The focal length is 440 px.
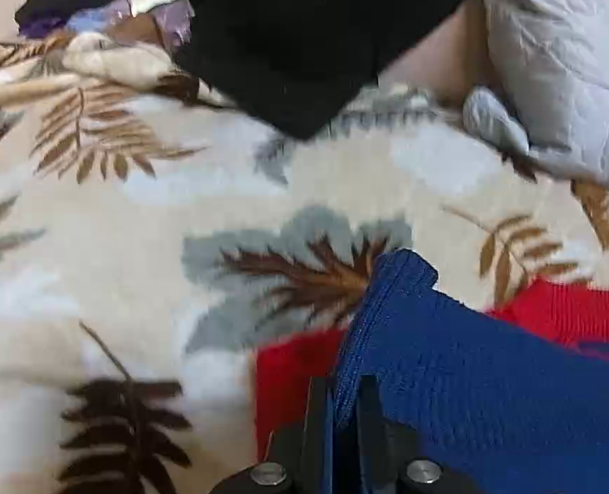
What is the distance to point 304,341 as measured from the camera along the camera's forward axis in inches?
7.54

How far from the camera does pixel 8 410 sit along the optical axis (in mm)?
153

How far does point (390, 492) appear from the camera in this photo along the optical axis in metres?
0.07

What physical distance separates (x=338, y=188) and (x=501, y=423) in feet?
0.70

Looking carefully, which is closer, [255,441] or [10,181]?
[255,441]

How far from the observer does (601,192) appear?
340mm

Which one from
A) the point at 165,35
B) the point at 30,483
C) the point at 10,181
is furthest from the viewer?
the point at 165,35

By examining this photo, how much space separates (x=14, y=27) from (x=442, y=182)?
925mm

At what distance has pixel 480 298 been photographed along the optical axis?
0.830 ft

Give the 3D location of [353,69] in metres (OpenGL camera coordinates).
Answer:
(0.046, 0.178, -0.407)

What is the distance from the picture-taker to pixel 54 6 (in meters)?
0.53

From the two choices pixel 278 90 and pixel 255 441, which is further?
pixel 278 90

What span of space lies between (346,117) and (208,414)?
0.30m

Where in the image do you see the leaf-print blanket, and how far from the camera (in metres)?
[18,247], 0.240 metres

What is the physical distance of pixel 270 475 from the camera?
0.07 meters

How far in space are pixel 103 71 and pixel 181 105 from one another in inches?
3.60

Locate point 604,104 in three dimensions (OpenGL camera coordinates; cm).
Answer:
(26.5, 13.4, -30.8)

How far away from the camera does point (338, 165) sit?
337 mm

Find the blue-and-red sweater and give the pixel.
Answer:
(584, 424)
